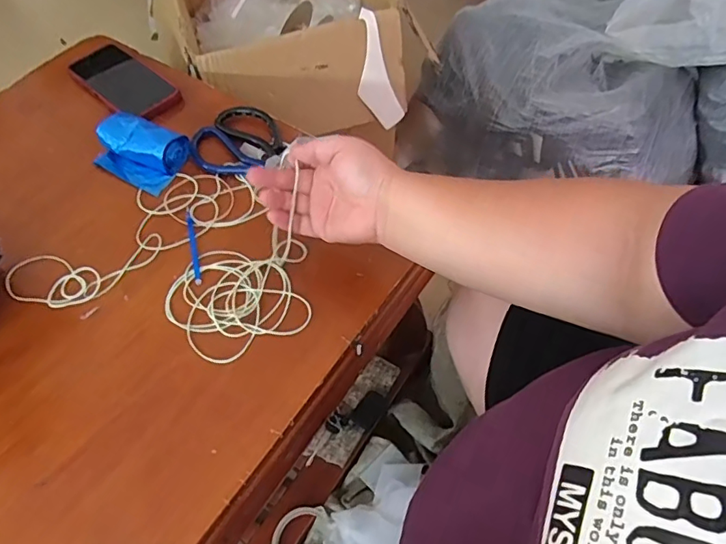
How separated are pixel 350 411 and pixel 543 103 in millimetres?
578

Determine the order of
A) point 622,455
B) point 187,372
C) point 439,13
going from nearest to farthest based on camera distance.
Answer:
point 622,455 → point 187,372 → point 439,13

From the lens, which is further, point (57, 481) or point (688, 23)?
point (688, 23)

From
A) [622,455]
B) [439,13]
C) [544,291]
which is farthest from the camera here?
[439,13]

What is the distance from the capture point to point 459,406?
0.702 meters

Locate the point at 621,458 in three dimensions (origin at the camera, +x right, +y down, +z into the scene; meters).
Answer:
(0.112, 0.081, 0.220)

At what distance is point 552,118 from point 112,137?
655mm

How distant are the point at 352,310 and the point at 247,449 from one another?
158 millimetres

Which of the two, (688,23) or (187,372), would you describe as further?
(688,23)

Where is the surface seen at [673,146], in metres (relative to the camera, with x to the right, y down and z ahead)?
(0.546, -0.220, 0.893)

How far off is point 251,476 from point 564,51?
2.628 feet

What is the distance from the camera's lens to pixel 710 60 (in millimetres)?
783

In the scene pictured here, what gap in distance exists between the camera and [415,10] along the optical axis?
1.679 meters

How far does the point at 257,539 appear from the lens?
0.695 metres

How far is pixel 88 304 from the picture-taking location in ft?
1.669

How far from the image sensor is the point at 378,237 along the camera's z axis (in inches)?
16.84

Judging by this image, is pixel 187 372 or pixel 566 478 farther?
pixel 187 372

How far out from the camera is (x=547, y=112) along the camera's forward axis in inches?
32.71

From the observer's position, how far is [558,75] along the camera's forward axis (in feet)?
2.817

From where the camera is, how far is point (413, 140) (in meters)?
1.045

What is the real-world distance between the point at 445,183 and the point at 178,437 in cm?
30.8

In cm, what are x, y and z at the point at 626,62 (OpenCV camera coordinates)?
(45.7, -36.5, 88.4)

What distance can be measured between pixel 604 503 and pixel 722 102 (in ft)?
2.939
